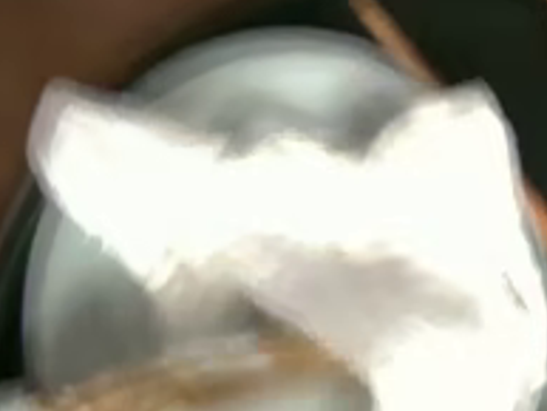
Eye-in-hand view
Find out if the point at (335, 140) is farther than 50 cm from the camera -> Nope.
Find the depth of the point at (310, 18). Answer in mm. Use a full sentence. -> The distance from the camera to the point at (310, 18) is 324 mm.
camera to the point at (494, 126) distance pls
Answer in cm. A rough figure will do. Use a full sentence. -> The estimated depth of the point at (494, 126) from the camera is 27 cm.
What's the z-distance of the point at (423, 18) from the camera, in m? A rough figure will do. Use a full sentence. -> The point at (423, 18) has a depth from the camera of 0.31 m.
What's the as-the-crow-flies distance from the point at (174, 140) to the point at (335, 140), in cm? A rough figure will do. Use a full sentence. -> The distance from the point at (174, 140) to the point at (335, 140) is 5 cm.
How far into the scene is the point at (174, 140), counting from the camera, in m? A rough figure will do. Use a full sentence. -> In camera coordinates, the point at (174, 140) has a depth of 0.31 m.
